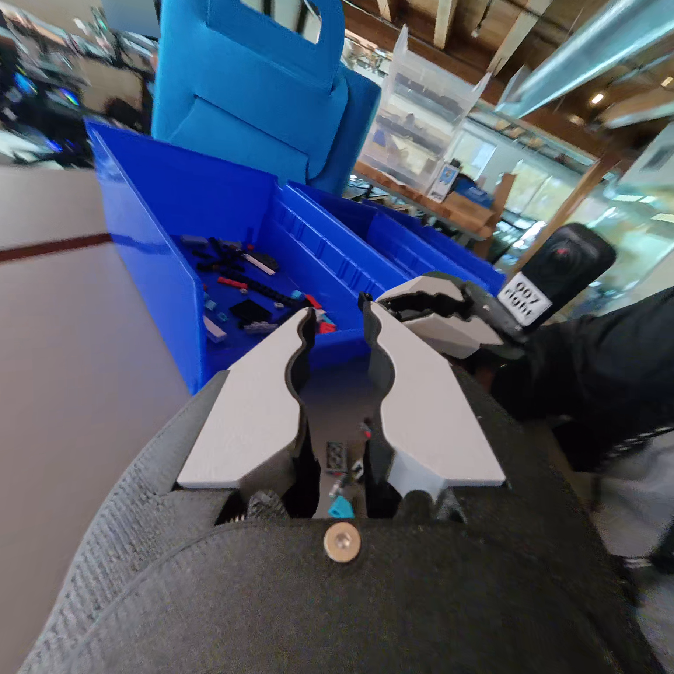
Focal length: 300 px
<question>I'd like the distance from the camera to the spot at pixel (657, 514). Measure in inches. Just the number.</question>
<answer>9.1</answer>
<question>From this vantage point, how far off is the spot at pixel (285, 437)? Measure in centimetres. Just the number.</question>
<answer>7.3</answer>
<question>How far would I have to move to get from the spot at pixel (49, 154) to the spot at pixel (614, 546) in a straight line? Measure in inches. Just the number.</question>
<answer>117.6</answer>
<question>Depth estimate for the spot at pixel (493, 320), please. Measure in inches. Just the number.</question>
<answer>9.2</answer>
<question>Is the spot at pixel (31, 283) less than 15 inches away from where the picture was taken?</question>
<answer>yes</answer>
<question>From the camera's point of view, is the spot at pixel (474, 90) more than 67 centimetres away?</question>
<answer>yes</answer>
